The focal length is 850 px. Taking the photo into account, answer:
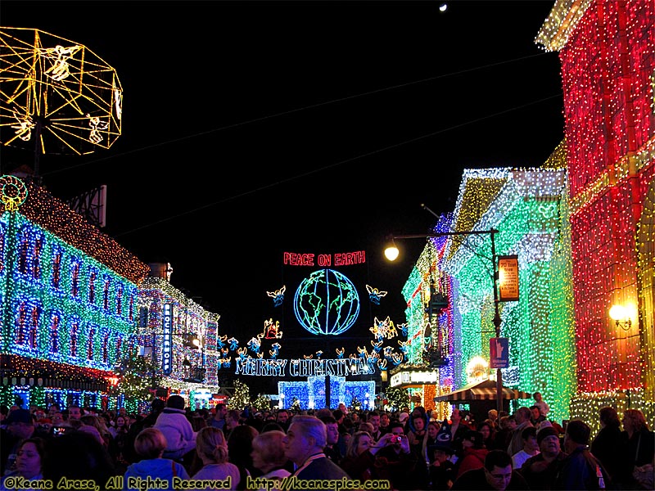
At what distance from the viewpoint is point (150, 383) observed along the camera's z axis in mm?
48344

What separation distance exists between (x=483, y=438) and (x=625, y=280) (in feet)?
22.2

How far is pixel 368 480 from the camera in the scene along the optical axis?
7.54m

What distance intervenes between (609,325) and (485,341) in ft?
61.2

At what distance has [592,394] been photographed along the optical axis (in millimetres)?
19453

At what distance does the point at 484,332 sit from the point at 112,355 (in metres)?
23.0

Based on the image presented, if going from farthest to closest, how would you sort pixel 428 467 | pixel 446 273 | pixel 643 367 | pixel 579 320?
pixel 446 273 > pixel 579 320 > pixel 643 367 > pixel 428 467

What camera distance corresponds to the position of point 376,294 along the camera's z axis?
7725cm

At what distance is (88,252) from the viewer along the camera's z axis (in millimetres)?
42719

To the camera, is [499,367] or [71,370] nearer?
[499,367]

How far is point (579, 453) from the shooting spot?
292 inches

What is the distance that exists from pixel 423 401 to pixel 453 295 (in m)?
17.4

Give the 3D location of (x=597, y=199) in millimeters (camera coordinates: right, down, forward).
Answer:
(6195, -1062, 19438)

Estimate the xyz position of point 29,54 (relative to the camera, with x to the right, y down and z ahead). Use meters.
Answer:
(-11.25, -7.21, 31.92)

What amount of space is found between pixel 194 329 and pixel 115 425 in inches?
2303

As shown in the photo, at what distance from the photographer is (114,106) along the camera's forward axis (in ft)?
110

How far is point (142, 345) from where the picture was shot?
59469 mm

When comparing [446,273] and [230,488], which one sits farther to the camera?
[446,273]

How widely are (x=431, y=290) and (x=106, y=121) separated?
19961 millimetres

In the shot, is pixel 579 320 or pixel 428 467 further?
pixel 579 320

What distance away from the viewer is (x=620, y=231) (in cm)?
1816

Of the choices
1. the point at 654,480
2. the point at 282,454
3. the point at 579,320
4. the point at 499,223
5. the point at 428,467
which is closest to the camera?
the point at 282,454

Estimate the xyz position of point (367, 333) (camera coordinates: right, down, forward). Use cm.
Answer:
(369, 818, 7869)
